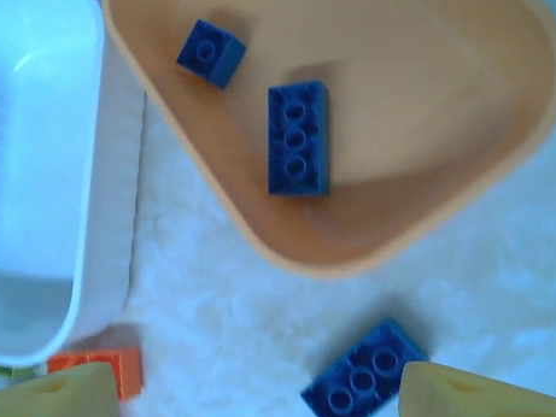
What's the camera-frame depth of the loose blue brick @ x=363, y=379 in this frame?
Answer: The camera is 25.1 cm from the loose blue brick @ x=363, y=379.
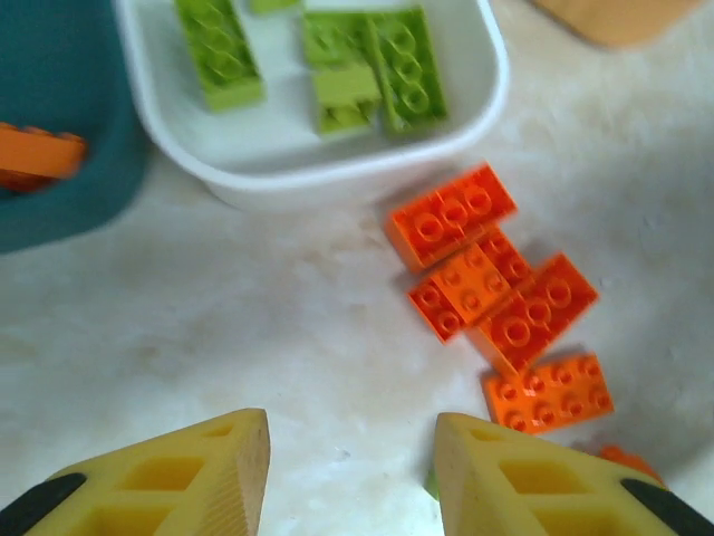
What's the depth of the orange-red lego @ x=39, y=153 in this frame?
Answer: The camera is 19.8 cm from the orange-red lego @ x=39, y=153.
